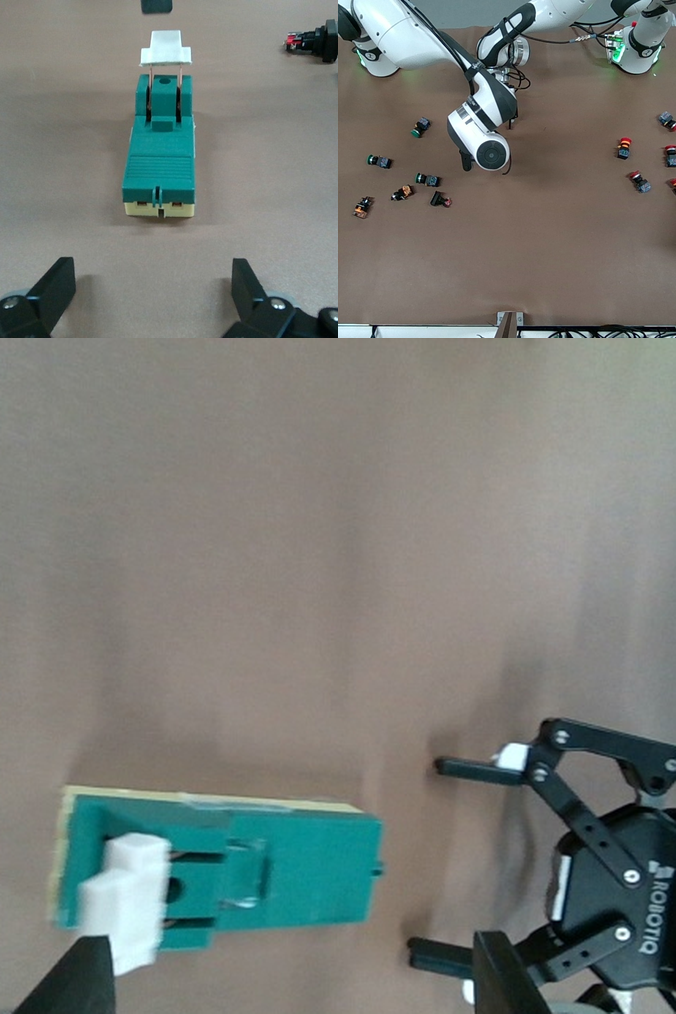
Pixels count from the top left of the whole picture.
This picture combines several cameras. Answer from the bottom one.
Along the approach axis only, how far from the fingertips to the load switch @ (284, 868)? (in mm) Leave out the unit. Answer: 65
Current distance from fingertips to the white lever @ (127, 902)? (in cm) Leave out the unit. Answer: 4.7
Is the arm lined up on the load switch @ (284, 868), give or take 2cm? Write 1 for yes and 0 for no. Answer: 1
